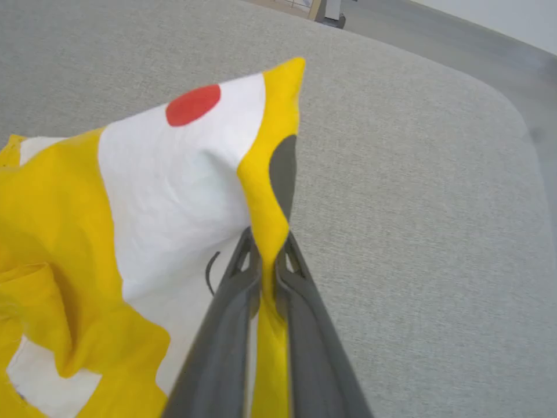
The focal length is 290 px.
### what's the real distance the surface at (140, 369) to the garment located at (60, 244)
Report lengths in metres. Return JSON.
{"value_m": 0.083}

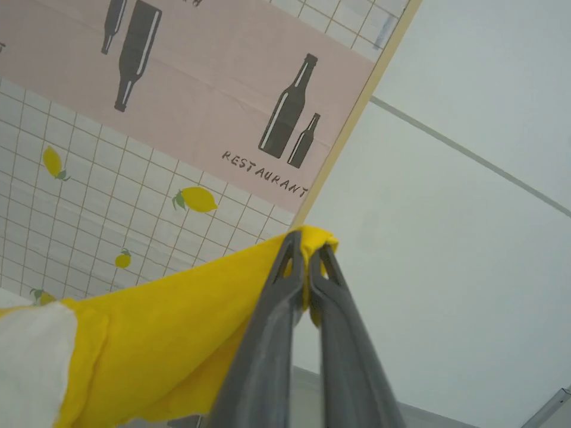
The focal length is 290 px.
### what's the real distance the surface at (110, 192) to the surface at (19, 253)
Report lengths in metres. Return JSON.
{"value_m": 0.274}

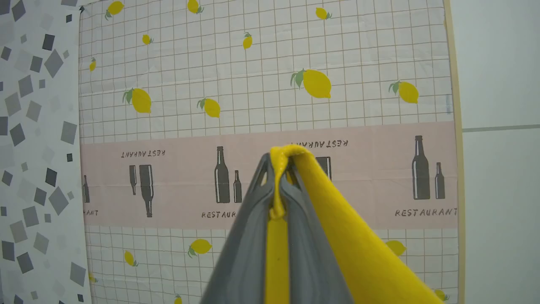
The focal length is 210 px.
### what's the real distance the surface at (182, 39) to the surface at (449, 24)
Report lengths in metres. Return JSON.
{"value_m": 0.841}

